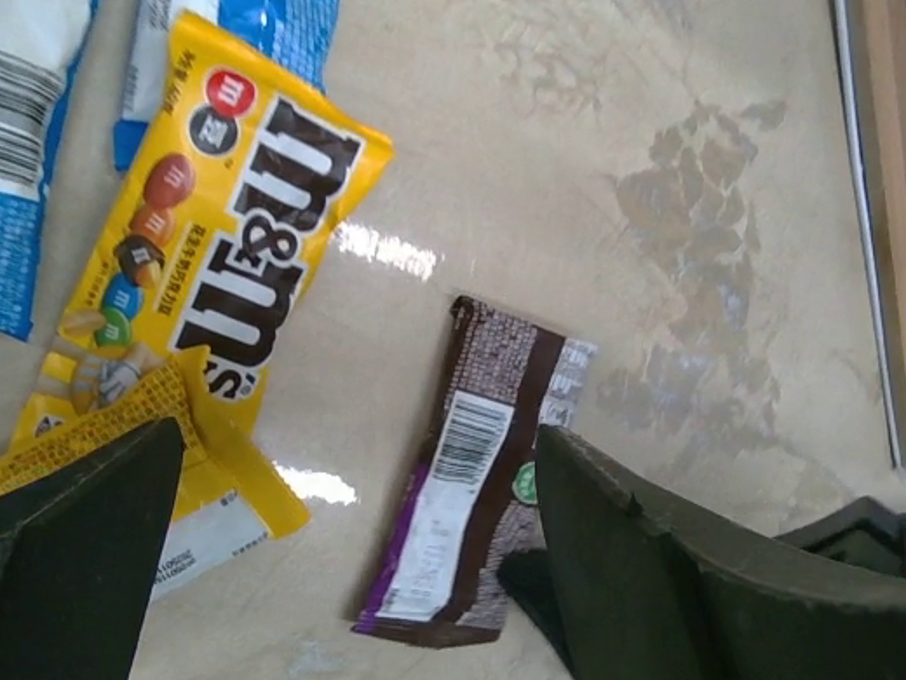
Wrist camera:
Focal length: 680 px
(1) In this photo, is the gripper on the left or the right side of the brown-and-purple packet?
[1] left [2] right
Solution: [1] left
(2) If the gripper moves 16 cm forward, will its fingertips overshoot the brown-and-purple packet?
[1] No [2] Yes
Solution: [2] Yes
